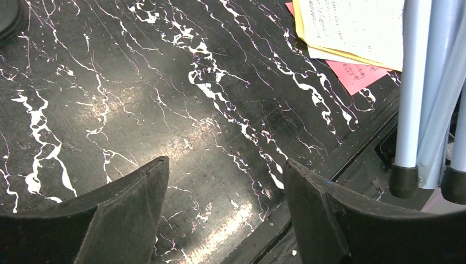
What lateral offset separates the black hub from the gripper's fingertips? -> 24.6 centimetres left.
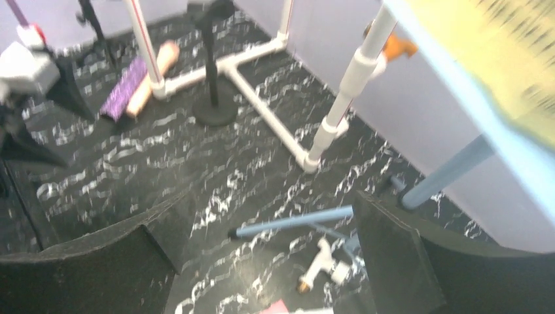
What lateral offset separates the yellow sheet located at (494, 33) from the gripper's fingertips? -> 13.3 centimetres right.
